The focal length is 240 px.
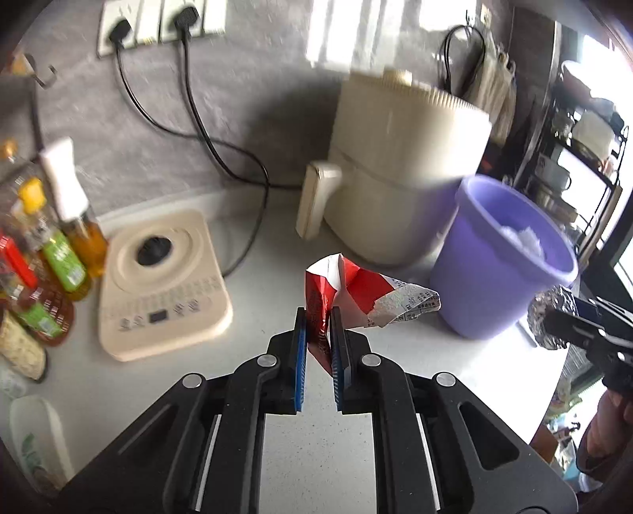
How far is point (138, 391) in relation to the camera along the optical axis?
174 millimetres

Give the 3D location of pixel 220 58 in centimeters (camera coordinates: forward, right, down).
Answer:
(23.3, -13.0, -26.7)

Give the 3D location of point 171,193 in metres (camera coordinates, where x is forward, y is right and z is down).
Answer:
(0.334, -0.232, -0.097)

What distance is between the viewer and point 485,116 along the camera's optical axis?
0.221 meters

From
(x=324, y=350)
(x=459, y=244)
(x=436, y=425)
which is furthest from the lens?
(x=459, y=244)

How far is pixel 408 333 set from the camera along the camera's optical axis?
0.279m

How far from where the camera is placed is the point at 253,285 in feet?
0.991

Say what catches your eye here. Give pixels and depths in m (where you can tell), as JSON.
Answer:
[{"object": "crumpled red carton", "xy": [348, 292]}, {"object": "bench", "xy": [257, 316], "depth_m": 0.271}]

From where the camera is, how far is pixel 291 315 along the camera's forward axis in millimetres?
280

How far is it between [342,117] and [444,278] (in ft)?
0.838

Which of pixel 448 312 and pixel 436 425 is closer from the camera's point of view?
pixel 436 425

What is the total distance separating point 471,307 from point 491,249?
88 mm

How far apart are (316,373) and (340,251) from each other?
0.191 m

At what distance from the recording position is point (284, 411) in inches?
2.61

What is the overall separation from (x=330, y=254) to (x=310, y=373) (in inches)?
7.11

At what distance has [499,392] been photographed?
0.214m

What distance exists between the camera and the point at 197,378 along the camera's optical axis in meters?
0.071

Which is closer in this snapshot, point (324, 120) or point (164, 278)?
point (164, 278)
